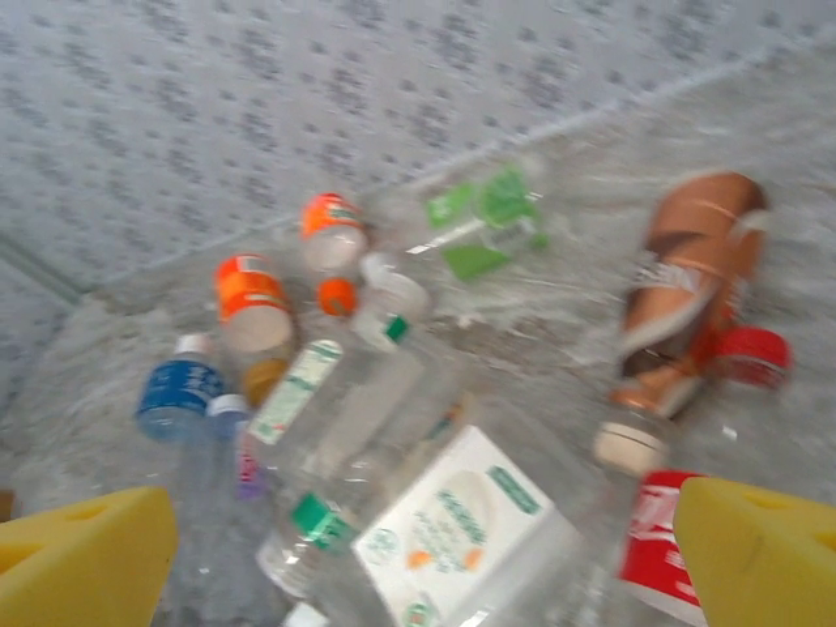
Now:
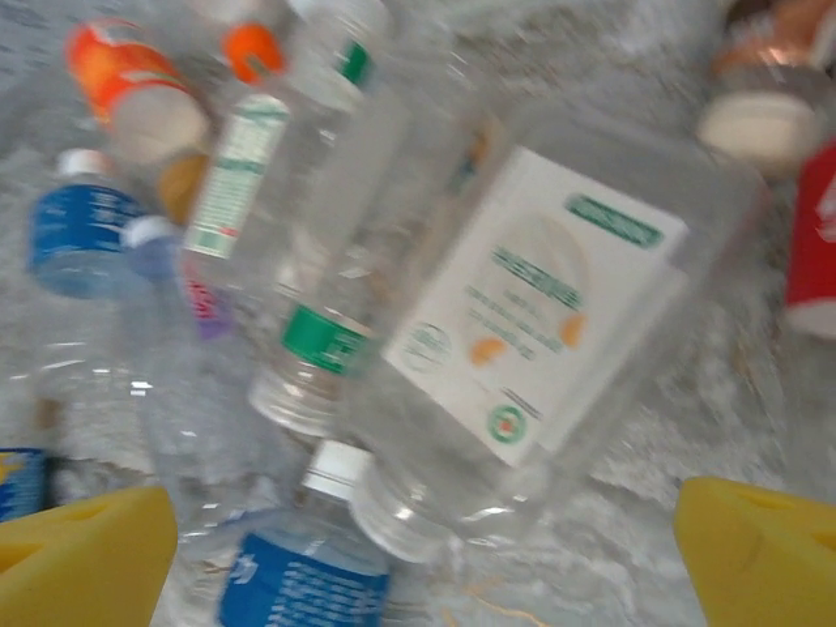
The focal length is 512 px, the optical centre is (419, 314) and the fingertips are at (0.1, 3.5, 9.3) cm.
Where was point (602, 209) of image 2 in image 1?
[510, 481]
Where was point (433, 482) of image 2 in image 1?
out of view
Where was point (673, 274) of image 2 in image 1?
[541, 537]
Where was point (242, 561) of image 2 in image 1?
out of view
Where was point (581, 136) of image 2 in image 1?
[510, 427]
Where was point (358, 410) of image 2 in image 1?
[327, 583]
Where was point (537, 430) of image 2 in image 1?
out of view
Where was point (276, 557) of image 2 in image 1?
out of view
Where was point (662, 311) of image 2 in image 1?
[530, 560]
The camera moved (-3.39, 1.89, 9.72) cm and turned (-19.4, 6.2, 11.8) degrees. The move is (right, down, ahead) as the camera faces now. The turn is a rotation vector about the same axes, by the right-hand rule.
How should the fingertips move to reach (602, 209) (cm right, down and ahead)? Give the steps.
Same point in image 1: (510, 481)
Lens distortion: small
With the camera's turn undone = (510, 481) rotated by (19.4, -6.2, -11.8) degrees = (464, 287)
Parallax in x = 464 - 602 = -138 px
Pixels from centre = 464 - 419 = 45 px
Depth = (focal length * move right - pixels from centre * move ahead) / parallax = (512 * (-3.39) - 45 * 9.72) / (-138) = (-1735.68 - 437.4) / (-138) = -2173.08 / (-138) = 15.7 cm
Right of the camera = (x - centre x) * depth / focal length = (602 - 419) * 15.7 / 512 = 5.6 cm
Down from the camera = (y - centre y) * depth / focal length = (209 - 314) * 15.7 / 512 = -3.2 cm
Offset = (right, down, depth) - fingertips = (5.6, -3.2, 15.7) - (0.1, 3.5, 9.3) = (5.5, -6.7, 6.4) cm
Would the fingertips close on that exact spot? no
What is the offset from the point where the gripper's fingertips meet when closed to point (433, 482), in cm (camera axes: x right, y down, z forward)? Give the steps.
Same point in image 1: out of view, so can't triangulate
Depth: about 16.7 cm
Right of the camera = (x - centre x) * depth / focal length = (433 - 419) * 16.7 / 512 = 0.5 cm
Down from the camera = (y - centre y) * depth / focal length = (482 - 314) * 16.7 / 512 = 5.5 cm
Offset = (right, down, depth) - fingertips = (0.5, 5.5, 16.7) - (0.1, 3.5, 9.3) = (0.4, 2.0, 7.4) cm
Would the fingertips close on that exact spot? no
